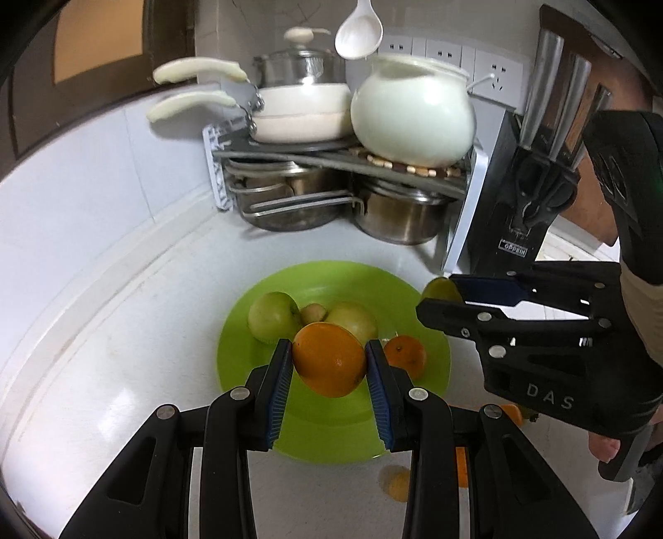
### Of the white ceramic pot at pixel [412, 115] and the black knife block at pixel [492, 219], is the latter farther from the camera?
yes

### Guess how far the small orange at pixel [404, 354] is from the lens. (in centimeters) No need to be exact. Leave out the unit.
19

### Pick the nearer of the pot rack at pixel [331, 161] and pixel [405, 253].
pot rack at pixel [331, 161]

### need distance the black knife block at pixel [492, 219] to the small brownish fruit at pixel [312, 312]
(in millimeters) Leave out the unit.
238

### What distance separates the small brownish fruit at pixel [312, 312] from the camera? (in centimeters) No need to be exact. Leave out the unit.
24

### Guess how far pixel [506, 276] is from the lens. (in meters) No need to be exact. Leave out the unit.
0.13

